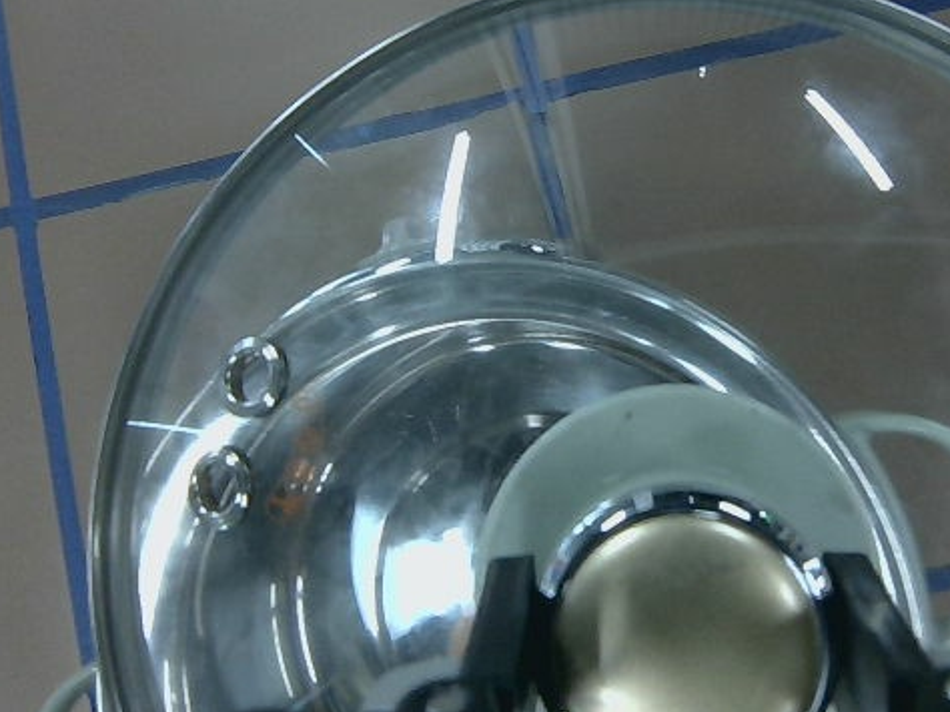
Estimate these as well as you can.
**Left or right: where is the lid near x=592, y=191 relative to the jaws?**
left

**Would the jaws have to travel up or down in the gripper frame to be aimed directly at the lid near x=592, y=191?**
up

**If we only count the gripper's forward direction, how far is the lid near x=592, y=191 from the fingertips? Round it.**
25 cm

